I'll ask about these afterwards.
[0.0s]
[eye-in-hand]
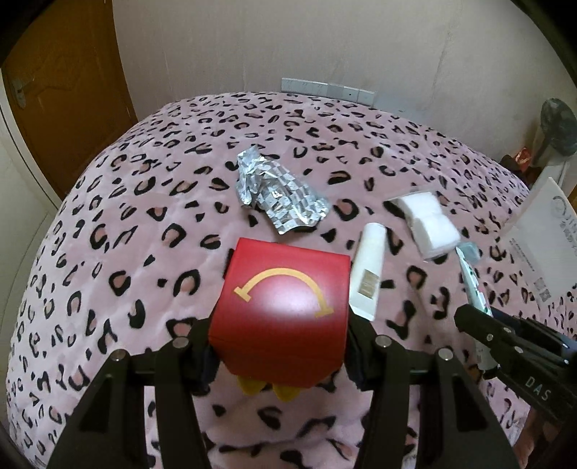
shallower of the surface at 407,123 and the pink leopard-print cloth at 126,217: pink leopard-print cloth at 126,217
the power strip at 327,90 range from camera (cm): 102.4
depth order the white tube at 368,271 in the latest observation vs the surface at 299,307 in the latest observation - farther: white tube at 368,271 in the latest observation
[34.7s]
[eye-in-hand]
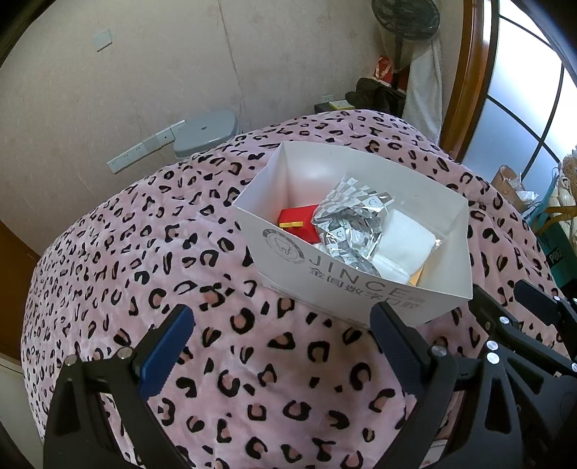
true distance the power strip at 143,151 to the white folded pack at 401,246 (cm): 124.9
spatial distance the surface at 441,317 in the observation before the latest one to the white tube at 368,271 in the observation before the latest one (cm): 11.6
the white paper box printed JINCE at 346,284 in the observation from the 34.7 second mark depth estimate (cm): 17.1
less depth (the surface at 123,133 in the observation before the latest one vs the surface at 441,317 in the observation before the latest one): surface at 441,317 in the observation before the latest one
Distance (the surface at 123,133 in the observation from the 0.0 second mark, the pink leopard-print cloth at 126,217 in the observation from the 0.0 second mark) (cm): 155.5
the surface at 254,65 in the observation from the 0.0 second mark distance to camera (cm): 95.7
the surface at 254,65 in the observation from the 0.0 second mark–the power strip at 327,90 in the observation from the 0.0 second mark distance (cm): 42.6
